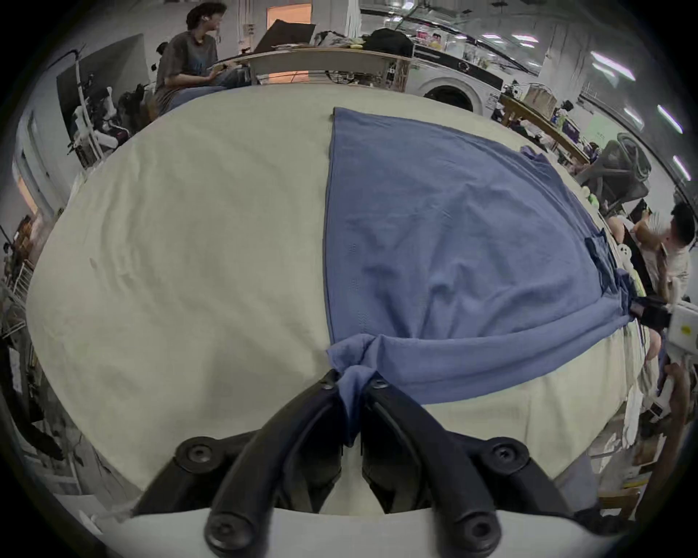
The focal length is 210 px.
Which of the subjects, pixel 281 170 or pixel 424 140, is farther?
pixel 424 140

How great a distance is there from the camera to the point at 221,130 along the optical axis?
243 millimetres

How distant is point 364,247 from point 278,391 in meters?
0.127

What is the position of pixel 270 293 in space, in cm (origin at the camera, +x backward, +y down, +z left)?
(-14.5, 1.0, 5.8)

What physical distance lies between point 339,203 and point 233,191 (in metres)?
0.103

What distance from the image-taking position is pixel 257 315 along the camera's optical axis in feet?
0.458

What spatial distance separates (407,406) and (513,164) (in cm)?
44.8

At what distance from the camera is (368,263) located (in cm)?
15.5

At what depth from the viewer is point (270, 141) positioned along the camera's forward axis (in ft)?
0.715

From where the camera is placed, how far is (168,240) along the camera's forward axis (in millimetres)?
136

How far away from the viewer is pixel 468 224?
0.188 meters

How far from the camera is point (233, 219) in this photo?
5.99 inches

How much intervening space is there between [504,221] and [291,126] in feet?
1.039

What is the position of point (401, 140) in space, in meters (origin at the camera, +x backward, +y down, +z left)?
(-0.249, -0.202, -0.076)

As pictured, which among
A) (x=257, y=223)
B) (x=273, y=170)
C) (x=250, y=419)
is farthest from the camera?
(x=273, y=170)

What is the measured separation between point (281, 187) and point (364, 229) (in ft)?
0.284

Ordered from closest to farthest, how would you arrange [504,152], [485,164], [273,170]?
[273,170], [485,164], [504,152]

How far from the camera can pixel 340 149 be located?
214mm

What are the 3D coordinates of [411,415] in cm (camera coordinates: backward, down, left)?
(-6.5, 5.1, -2.3)

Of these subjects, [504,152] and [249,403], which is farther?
[504,152]

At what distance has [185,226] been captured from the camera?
0.144 m

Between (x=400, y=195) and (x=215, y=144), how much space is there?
0.889ft
